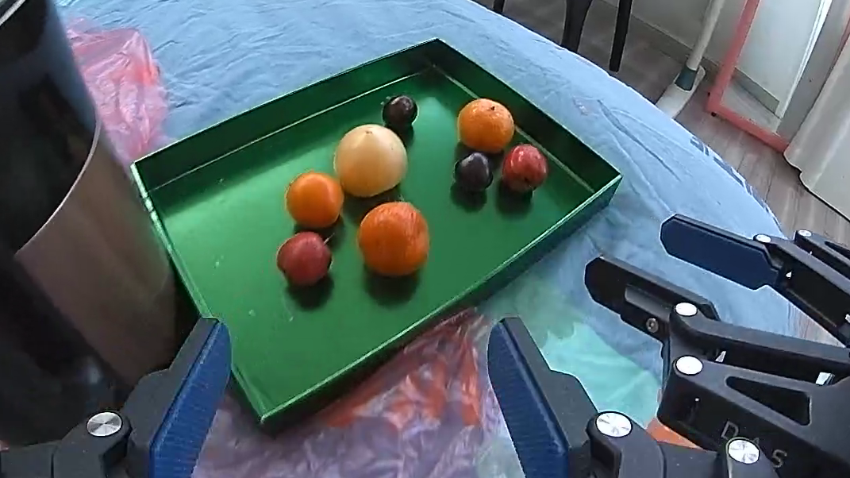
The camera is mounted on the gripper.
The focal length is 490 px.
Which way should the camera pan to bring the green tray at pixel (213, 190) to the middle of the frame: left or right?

left

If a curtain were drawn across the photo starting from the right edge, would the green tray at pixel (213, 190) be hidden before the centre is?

no

